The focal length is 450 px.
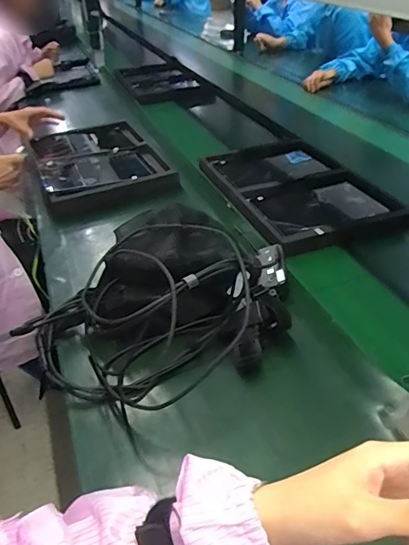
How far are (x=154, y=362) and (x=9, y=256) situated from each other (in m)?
0.618

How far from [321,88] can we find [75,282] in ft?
4.208

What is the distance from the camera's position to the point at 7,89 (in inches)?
63.99

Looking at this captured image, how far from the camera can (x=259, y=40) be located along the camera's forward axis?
2161mm

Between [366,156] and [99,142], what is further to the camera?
[366,156]

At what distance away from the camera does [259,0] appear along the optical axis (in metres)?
2.244

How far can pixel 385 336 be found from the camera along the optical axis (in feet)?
2.278

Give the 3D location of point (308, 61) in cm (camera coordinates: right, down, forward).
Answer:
(49.4, -100.2, 209.5)

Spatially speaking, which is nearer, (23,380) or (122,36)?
(23,380)

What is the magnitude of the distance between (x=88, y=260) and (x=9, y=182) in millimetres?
353

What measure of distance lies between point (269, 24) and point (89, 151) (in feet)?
5.423

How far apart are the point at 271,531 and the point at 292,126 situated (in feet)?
5.572

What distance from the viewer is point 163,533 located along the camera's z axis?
31.4 cm

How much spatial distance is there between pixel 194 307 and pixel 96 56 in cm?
169.5

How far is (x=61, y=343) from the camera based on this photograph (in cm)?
66.7

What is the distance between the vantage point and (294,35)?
222.1cm

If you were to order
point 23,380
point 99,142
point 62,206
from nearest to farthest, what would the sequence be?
point 62,206 → point 99,142 → point 23,380

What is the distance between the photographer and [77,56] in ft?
6.878

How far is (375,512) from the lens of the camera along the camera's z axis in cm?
24.5

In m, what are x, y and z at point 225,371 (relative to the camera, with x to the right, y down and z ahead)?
(0.028, 0.131, 0.599)

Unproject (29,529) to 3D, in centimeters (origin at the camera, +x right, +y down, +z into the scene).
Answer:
(-13.8, 20.2, 35.9)

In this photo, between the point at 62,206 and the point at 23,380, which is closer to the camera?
the point at 62,206

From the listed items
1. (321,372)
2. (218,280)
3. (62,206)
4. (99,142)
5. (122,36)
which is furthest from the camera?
(122,36)
